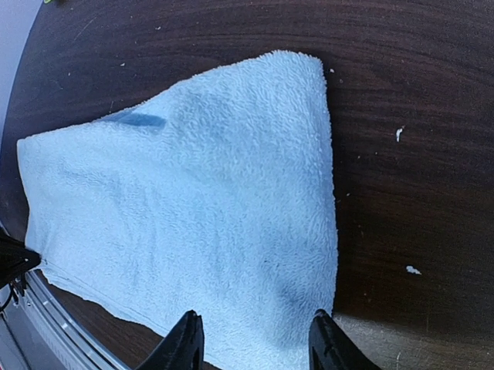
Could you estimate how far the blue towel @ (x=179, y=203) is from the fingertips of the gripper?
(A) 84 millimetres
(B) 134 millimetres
A
